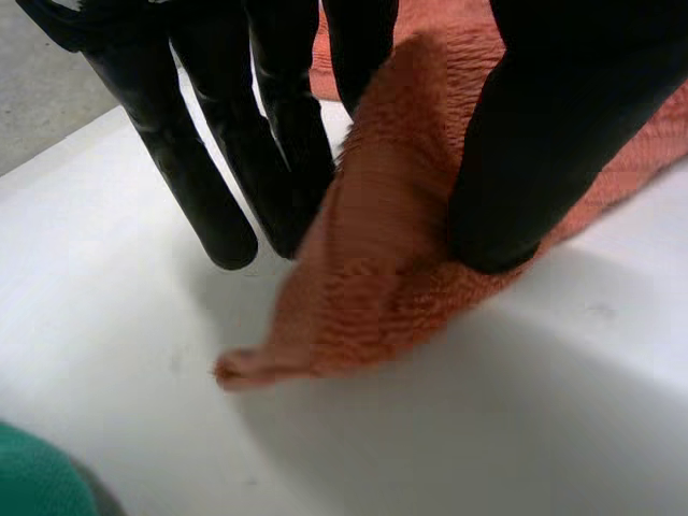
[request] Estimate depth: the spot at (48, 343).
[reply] 0.295 m.
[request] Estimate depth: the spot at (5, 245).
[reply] 0.384 m.
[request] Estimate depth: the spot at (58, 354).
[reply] 0.286 m.
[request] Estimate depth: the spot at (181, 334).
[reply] 0.273 m.
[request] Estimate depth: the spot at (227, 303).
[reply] 0.282 m.
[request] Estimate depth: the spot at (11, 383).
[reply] 0.278 m.
